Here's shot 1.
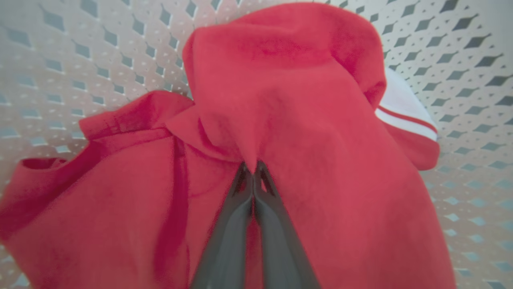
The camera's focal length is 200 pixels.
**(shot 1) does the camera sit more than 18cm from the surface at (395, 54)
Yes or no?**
no

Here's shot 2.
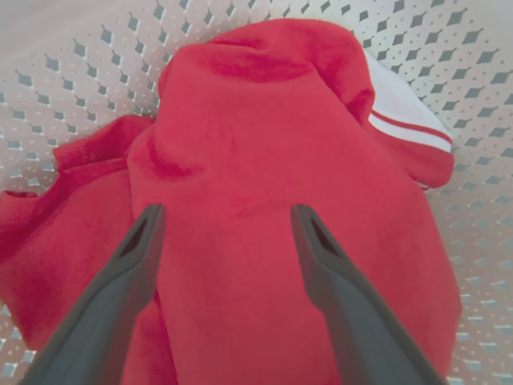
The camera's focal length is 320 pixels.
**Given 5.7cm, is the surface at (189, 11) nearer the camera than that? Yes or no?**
no

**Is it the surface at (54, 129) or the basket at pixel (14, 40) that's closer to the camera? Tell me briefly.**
Going with the basket at pixel (14, 40).

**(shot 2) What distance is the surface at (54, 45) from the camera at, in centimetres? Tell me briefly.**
Approximately 11.5cm.

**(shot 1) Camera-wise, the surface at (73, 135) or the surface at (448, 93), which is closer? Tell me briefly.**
It looks like the surface at (448, 93) is nearer.

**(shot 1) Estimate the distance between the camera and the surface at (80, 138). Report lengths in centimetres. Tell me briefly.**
Depth: 12.8cm.

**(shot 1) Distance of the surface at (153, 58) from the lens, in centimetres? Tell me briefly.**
It's about 10.5cm away.

